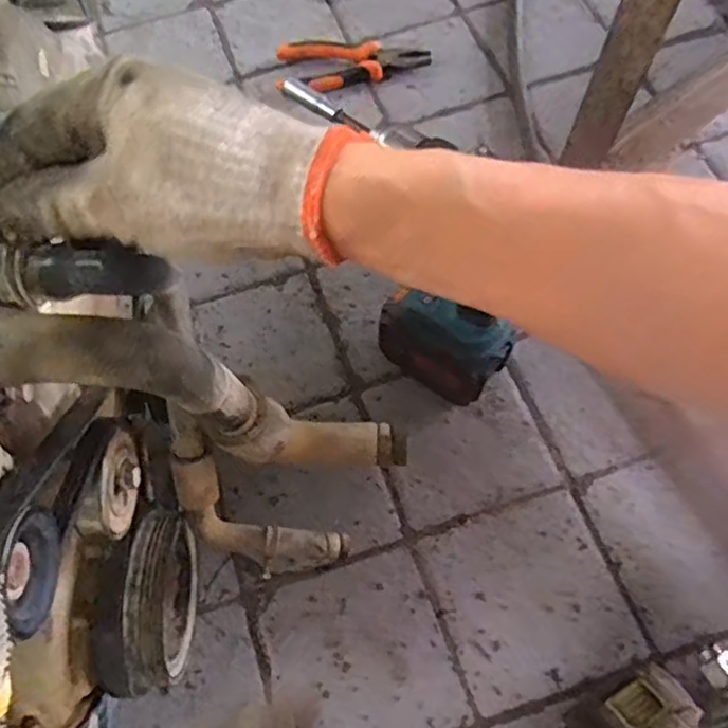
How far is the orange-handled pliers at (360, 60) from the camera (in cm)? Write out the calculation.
Edges: (277, 59), (431, 59)
Real span across the view ≈ 19.6 cm
Apparent span = 431 - 277 = 154 px
Focal length ≈ 680 px
Distance from the camera = focal length · real span / apparent span = 680 · 19.6 / 154 = 86.5 cm
